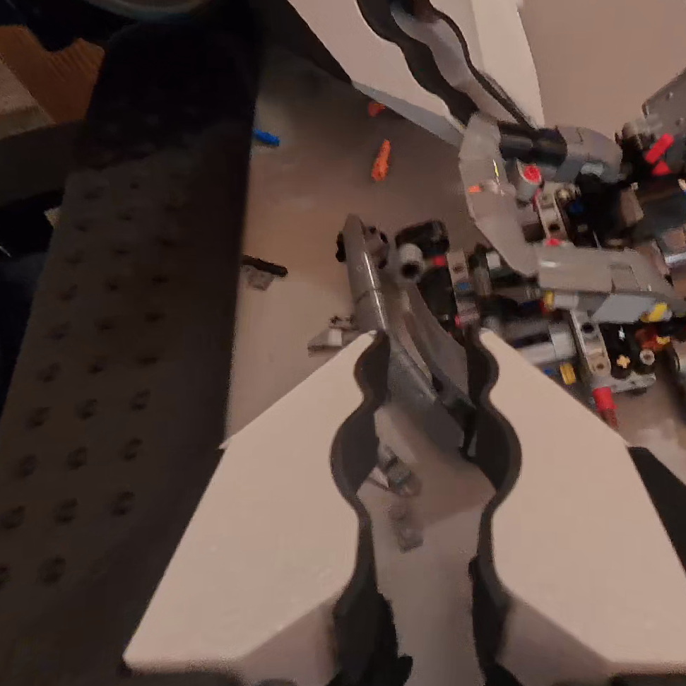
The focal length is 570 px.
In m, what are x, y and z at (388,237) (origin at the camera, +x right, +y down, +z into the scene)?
(0.026, -0.050, 0.280)

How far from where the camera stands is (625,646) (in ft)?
0.189

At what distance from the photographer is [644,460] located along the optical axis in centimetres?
8.4

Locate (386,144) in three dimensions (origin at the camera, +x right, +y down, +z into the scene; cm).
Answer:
(2.8, -10.2, 30.6)

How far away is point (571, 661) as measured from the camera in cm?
5.9

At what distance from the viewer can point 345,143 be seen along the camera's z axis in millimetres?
324

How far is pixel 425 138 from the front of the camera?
30.8 cm

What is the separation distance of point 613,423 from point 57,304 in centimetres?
25.1

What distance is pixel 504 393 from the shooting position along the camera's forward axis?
0.340 feet

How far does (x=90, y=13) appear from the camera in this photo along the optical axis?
0.402 m

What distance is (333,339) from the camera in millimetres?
254

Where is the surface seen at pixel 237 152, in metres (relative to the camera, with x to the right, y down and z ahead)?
(-0.051, -0.101, 0.330)

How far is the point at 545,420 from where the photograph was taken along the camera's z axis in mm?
95
